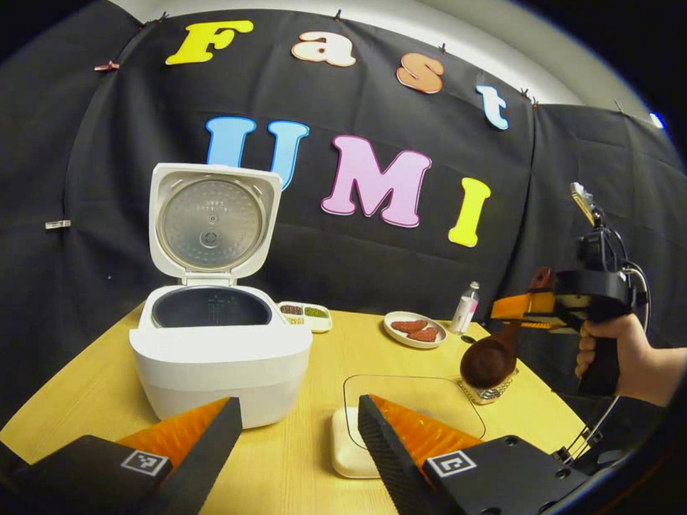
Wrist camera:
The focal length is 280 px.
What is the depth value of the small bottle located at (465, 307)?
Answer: I'd say 827 millimeters.
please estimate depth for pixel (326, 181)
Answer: 838 millimeters.
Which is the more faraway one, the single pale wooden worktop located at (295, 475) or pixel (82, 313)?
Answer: The farther one is pixel (82, 313).
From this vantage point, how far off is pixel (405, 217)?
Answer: About 929 millimeters from the camera.
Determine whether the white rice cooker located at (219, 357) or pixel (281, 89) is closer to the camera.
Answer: It looks like the white rice cooker located at (219, 357) is nearer.
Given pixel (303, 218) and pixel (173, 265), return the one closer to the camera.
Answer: That's pixel (173, 265).
